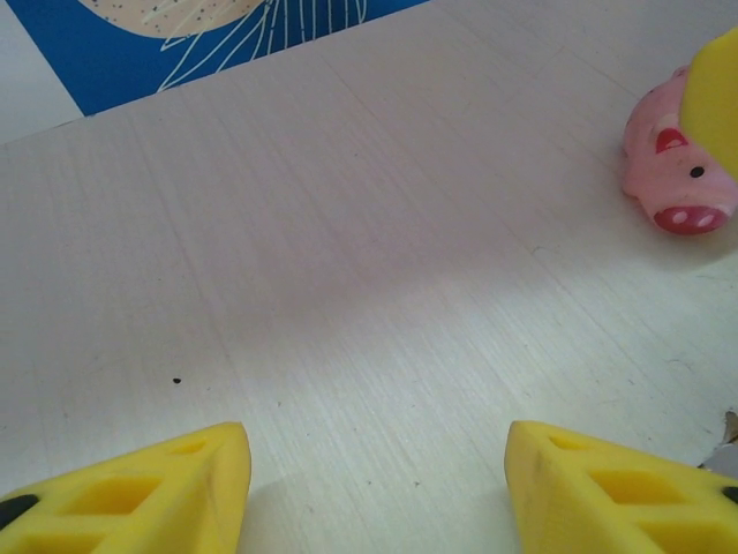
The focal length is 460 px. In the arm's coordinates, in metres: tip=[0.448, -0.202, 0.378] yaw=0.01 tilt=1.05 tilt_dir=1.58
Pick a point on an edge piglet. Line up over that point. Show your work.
Edge piglet: pixel (670, 173)
Where the gripper would land: (377, 457)
Error right in the picture ≈ 0.080 m
Error up in the picture ≈ 0.067 m
Picture right, in the arm's axes = (cos(yaw), sin(yaw)) = (cos(0.01), sin(0.01)) = (1.000, 0.010)
Picture up, in the arm's axes = (-sin(yaw), cos(yaw)) = (-0.010, 1.000)
Move = error right × picture right + error up × picture up = 0.080 × (1.000, 0.010) + 0.067 × (-0.010, 1.000) = (0.079, 0.068) m
Goal = tip + move = (0.448, -0.202) + (0.079, 0.068) = (0.527, -0.134) m
Distance to move = √(0.079² + 0.068²) = 0.104 m
Lined up before moving (within 0.02 m)? 0.104 ≥ 0.02, so no
